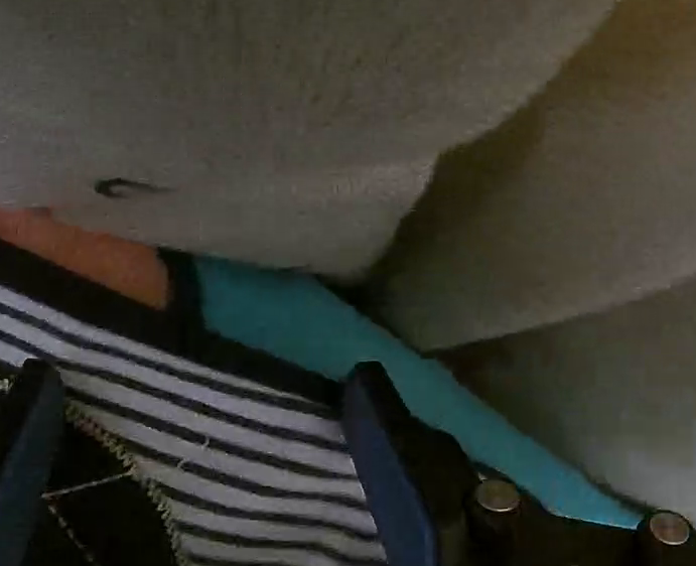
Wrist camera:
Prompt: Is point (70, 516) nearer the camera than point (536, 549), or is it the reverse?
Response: Between point (70, 516) and point (536, 549), the one more in the foreground is point (536, 549).

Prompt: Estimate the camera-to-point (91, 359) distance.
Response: Point (91, 359) has a depth from the camera of 124 millimeters.

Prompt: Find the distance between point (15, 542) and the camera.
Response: From the lens, point (15, 542) is about 80 millimeters away.

